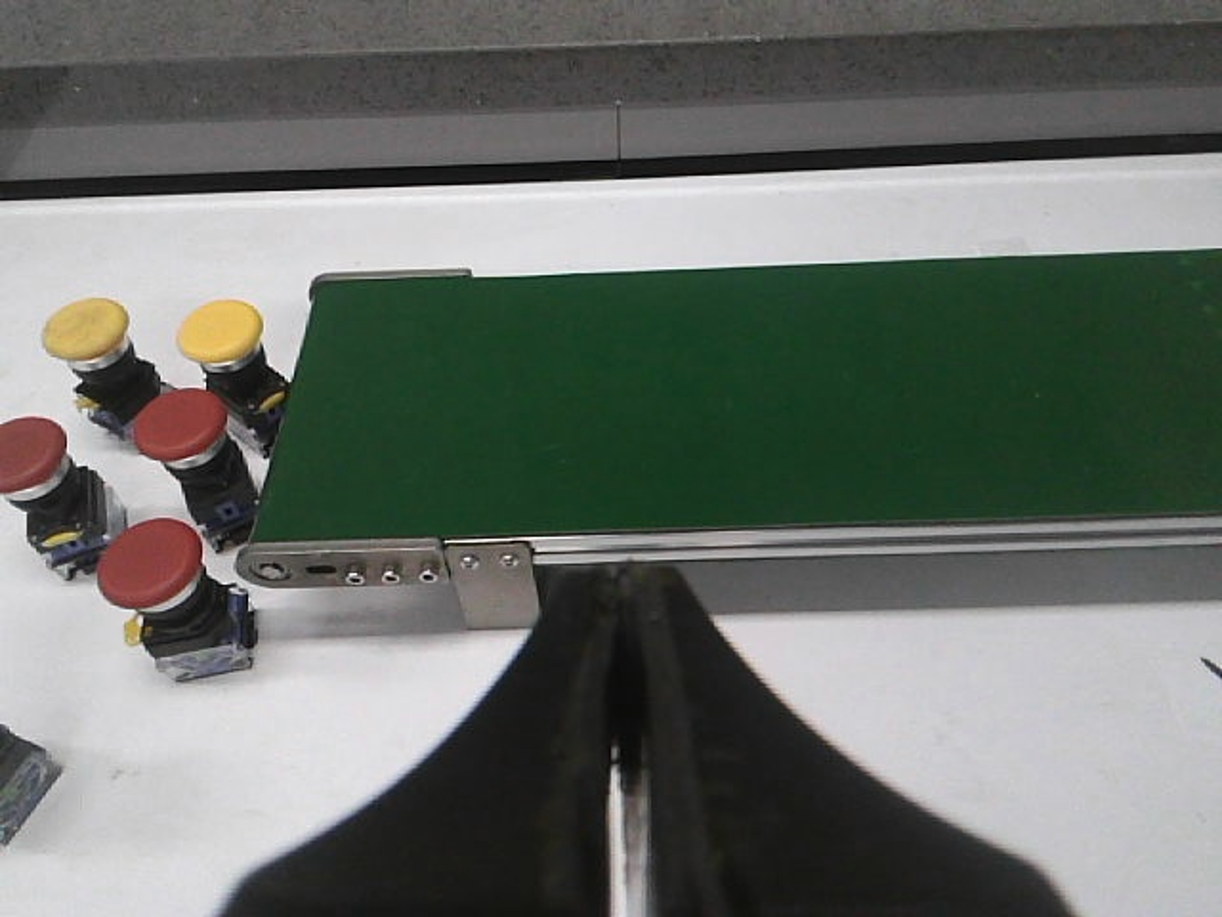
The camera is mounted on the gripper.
Q1. Which is further into the scene, the yellow button at (86, 329) or the red button at (155, 558)?
A1. the yellow button

Q2. Is the breadth of the yellow button at (86, 329) smaller than 80 mm?
A2. yes

Q3. How far is the yellow button at (86, 329) from the red button at (155, 558)? Report lengths in millimeters.
A3. 141 mm

